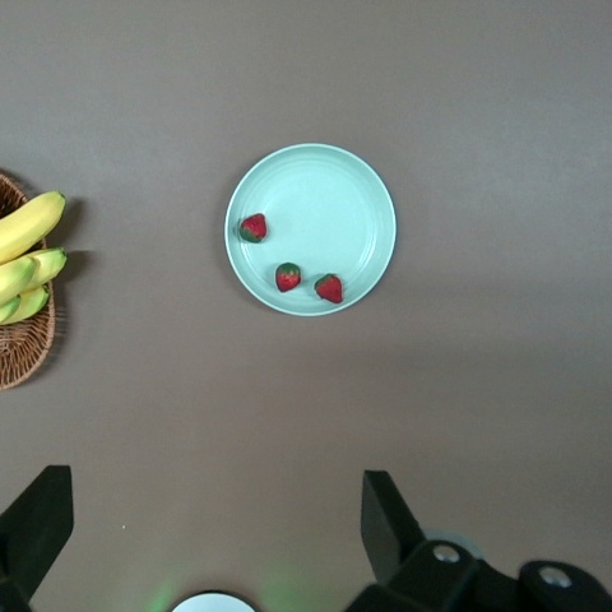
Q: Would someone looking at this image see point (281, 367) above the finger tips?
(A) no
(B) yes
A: B
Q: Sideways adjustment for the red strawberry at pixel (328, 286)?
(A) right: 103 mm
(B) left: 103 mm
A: A
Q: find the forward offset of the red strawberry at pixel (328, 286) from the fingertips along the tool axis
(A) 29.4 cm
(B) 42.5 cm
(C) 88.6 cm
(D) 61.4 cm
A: B
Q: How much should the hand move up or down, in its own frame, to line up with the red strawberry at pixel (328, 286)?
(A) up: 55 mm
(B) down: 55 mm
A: A
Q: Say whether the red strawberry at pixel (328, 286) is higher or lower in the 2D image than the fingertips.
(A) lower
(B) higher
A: B
